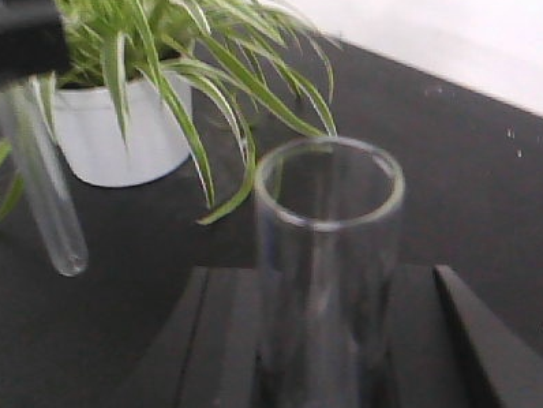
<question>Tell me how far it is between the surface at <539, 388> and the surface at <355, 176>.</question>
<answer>1.5 inches</answer>
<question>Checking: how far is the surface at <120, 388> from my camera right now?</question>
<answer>Maybe 3.5 inches.</answer>
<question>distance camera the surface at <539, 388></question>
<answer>3.2 inches or so.</answer>
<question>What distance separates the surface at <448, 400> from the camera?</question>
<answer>It's about 3.4 inches away.</answer>
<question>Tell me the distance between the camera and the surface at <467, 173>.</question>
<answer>It's 27.7 inches away.</answer>
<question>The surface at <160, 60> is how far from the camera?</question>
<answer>About 26.2 inches from the camera.</answer>
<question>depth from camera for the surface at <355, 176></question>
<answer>The camera is 4.0 inches from the surface at <355, 176>.</answer>
